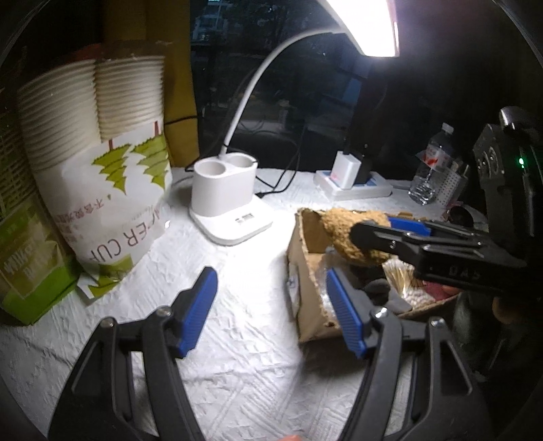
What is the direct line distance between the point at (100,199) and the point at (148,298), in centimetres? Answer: 10 centimetres or so.
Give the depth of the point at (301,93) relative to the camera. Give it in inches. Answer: Approximately 14 inches.
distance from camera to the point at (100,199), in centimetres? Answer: Roughly 13 centimetres from the viewpoint.
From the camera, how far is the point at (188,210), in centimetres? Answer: Depth: 28 centimetres.
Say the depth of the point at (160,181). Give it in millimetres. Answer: It's about 189 millimetres away.
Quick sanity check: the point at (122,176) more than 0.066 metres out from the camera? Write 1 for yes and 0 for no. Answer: 1
